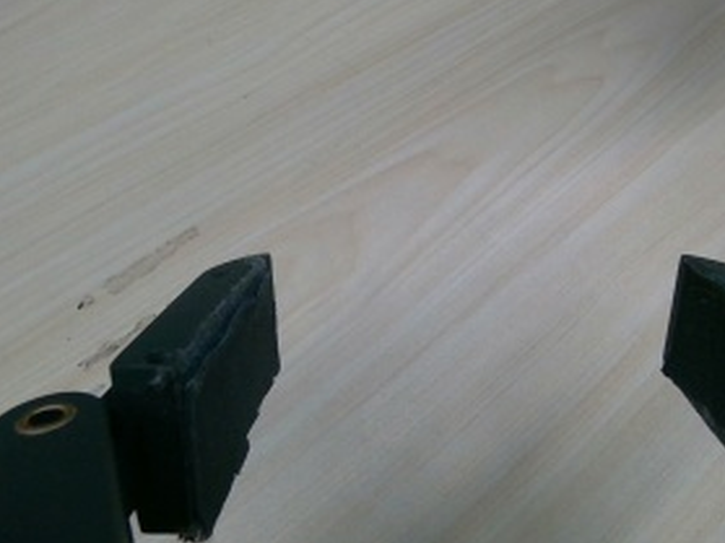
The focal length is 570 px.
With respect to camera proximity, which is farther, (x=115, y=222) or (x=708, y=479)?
(x=115, y=222)

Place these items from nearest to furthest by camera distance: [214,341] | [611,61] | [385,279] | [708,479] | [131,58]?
[214,341] → [708,479] → [385,279] → [611,61] → [131,58]

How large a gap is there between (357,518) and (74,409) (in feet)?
0.367

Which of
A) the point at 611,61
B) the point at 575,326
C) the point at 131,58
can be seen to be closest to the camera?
the point at 575,326

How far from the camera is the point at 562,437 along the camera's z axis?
6.51 inches

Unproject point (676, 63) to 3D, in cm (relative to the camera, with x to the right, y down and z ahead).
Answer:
(14.6, -9.7, 24.4)

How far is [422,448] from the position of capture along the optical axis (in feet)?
0.561

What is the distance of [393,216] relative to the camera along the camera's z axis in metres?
0.220

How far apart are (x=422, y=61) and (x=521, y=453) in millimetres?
188

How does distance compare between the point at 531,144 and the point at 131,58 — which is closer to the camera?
the point at 531,144

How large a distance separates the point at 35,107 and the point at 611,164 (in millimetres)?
270

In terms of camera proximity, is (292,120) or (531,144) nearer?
(531,144)

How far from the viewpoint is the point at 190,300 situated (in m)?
0.088

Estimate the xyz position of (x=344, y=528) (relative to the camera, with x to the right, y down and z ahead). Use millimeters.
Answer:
(-5, 73, 163)

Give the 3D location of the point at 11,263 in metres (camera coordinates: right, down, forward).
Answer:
(-0.136, -0.003, 0.235)

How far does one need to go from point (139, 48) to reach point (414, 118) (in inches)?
6.19

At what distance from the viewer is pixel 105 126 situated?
0.272 m

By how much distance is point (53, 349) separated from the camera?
0.210 m

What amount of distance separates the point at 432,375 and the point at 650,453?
69 millimetres

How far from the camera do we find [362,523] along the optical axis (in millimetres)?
162

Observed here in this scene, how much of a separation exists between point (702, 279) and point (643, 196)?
137mm

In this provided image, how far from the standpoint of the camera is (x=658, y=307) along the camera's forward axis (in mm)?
182

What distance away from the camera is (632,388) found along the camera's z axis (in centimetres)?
17.0
